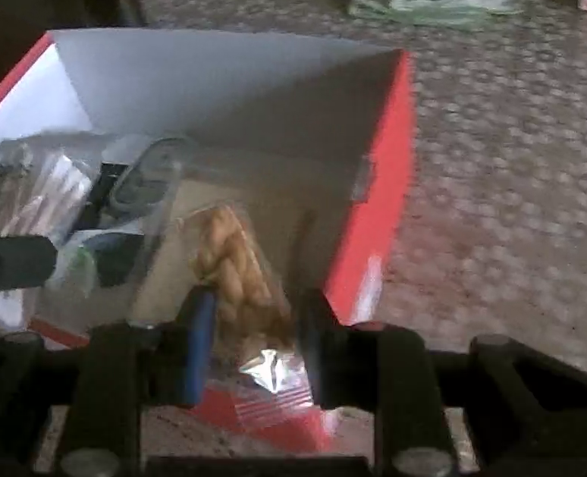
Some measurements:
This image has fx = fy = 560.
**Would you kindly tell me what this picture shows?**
A black gripper is around a clear-wrapped, golden-brown twisted snack at a red-edged box with a pale interior, which also holds other packaged items.

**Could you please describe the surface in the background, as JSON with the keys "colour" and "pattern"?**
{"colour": "greyish brown", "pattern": "repeated pale floral or ring-like shapes"}

**Of pixel 281,87 and the twisted pastry at 234,258, which lies nearer to the camera?**
In the depth comparison of pixel 281,87 and the twisted pastry at 234,258, the closer one is the twisted pastry at 234,258.

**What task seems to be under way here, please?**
Picking or placing a packaged snack

**what depth is the point at 29,190 at
A rough figure will do.**
The depth of the point at 29,190 is 20 cm.

**Checking: how far is pixel 160,396 from my camera right now? A rough figure will do.**
From where the picture was taken, pixel 160,396 is about 10 cm away.

**For my depth test, please say which of pixel 268,23 and pixel 486,289 is the farther object.**
Between pixel 268,23 and pixel 486,289, the object deeper in the scene is pixel 268,23.

